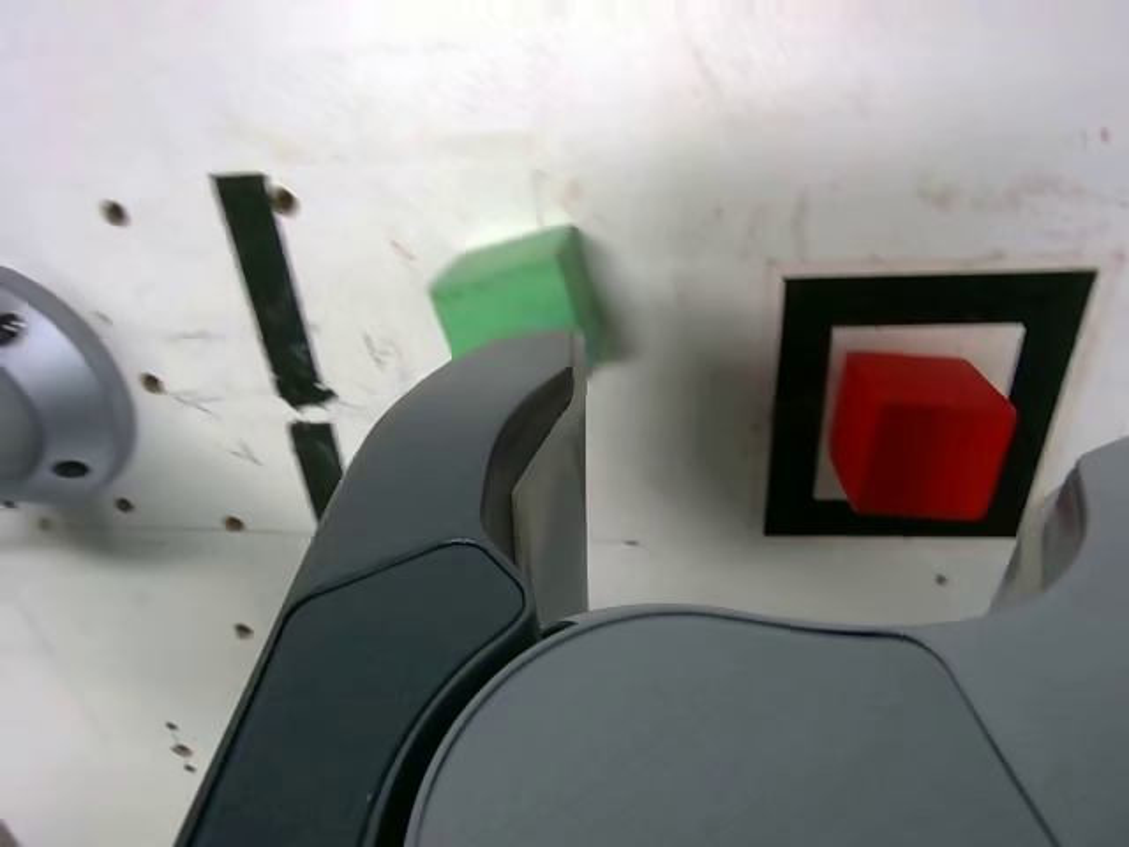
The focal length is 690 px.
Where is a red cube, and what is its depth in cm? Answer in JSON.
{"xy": [923, 427], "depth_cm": 20.3}
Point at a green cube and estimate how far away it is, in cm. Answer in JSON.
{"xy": [523, 286], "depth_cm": 19.6}
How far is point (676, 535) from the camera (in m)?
0.282
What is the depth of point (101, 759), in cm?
40.7
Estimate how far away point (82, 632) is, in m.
0.353
